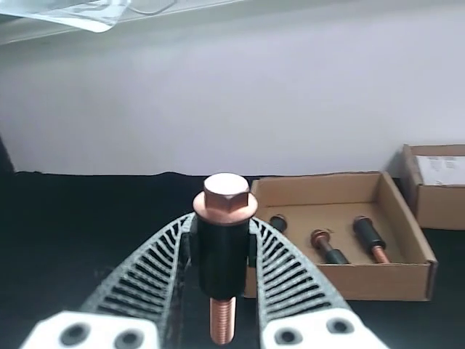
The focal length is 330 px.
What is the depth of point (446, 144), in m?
0.40
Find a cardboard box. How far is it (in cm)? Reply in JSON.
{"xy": [327, 201], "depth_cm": 40.0}
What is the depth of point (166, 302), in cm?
8.6
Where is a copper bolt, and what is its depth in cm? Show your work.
Location: (221, 310)
Edges: (210, 321), (234, 321)
Span in the image = 234 - 210 = 24 px
Physical span ≈ 1.0 cm
Depth = focal length · physical span / span in the image = 330 · 1.0 / 24 = 13.8 cm
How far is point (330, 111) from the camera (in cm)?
43.2
